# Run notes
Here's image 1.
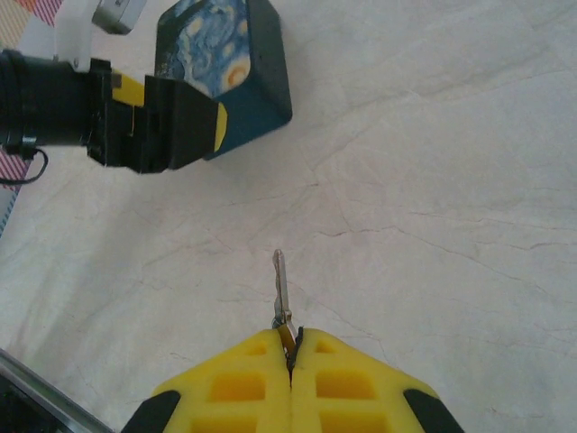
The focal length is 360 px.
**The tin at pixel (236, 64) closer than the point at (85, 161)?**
Yes.

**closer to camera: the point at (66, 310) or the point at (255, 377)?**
The point at (255, 377).

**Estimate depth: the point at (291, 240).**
32.3 cm.

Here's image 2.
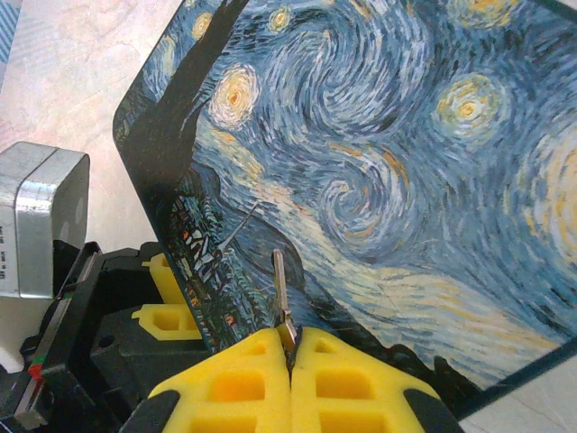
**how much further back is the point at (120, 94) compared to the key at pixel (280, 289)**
22.1 cm.

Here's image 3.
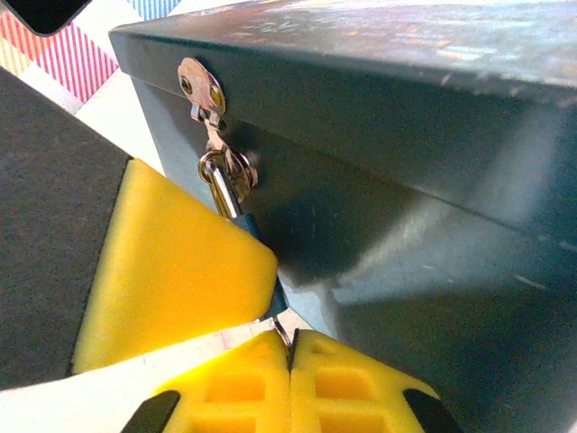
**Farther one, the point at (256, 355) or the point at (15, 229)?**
The point at (256, 355).

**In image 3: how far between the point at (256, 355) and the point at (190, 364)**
13.7 cm.

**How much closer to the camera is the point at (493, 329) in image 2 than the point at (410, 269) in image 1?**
19.1 cm.

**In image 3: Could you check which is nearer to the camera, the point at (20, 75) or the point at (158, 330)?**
The point at (158, 330).

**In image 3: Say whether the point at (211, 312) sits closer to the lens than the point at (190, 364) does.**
Yes.

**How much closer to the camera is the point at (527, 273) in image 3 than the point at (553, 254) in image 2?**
2.2 cm.

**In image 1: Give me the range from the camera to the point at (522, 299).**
22.2 cm.

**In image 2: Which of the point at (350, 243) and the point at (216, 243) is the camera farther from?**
The point at (216, 243).

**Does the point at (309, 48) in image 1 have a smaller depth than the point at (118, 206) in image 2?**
No.

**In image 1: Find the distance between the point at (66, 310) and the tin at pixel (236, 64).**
38.9 cm.

